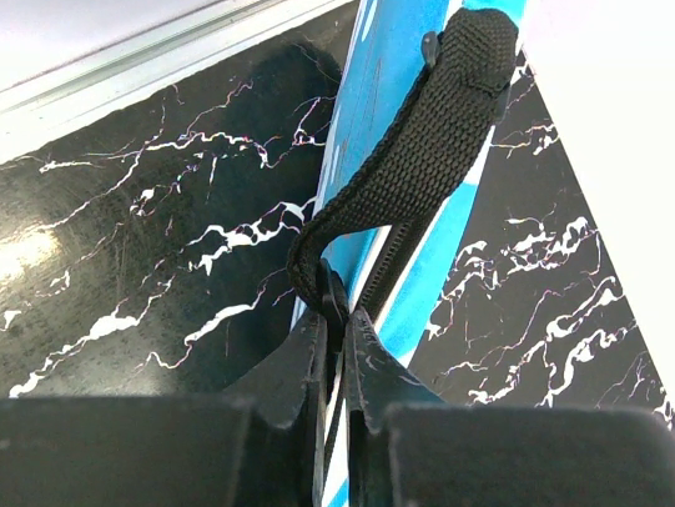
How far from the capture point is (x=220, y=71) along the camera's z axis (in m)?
0.33

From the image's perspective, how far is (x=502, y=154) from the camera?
0.43 metres

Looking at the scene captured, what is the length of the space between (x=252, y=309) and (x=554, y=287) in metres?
0.28

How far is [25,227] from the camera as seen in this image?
0.28 metres

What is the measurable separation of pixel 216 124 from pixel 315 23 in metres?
0.11

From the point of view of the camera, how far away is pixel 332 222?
112 millimetres

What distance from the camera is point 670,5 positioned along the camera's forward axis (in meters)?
0.33

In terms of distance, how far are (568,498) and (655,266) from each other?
0.50 m

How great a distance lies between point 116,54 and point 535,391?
0.43 metres

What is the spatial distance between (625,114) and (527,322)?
0.19 meters

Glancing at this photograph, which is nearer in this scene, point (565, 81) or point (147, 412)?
point (147, 412)

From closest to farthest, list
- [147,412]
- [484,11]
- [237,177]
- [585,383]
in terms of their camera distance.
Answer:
1. [147,412]
2. [484,11]
3. [237,177]
4. [585,383]

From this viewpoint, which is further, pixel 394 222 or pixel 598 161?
pixel 598 161

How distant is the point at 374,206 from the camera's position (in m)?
0.11

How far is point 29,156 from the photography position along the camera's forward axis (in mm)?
284

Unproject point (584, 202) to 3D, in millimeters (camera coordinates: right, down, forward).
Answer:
(240, -49, 468)

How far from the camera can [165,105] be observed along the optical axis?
0.31 m

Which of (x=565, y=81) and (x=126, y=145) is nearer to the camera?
(x=126, y=145)

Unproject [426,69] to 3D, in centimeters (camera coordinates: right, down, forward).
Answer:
(1.9, -4.0, 10.4)

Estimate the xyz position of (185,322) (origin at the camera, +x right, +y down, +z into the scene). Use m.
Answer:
(-0.099, 0.045, 0.318)

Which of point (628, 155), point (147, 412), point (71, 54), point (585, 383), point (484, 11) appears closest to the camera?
point (147, 412)

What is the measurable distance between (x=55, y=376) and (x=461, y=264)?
303 millimetres

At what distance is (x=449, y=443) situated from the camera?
3.3 centimetres
